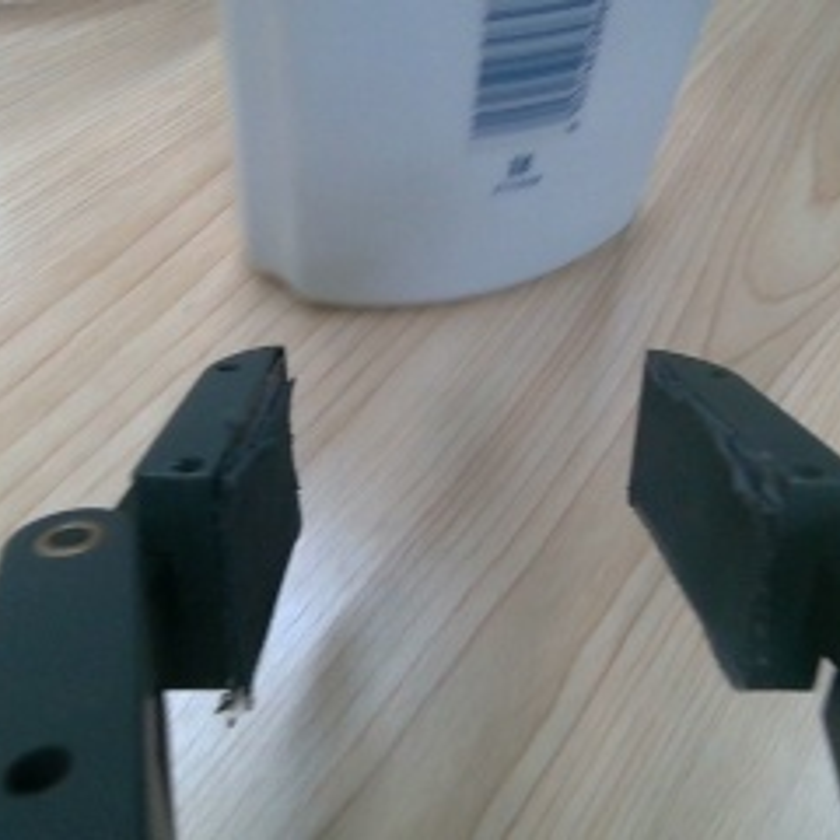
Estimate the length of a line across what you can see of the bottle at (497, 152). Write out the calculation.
Real span ≈ 8.9 cm
Edge pixels: (239, 152), (652, 152)
Apparent span = 652 - 239 = 413 px
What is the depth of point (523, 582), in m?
0.152
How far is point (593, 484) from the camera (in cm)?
16.3
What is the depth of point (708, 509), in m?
0.090
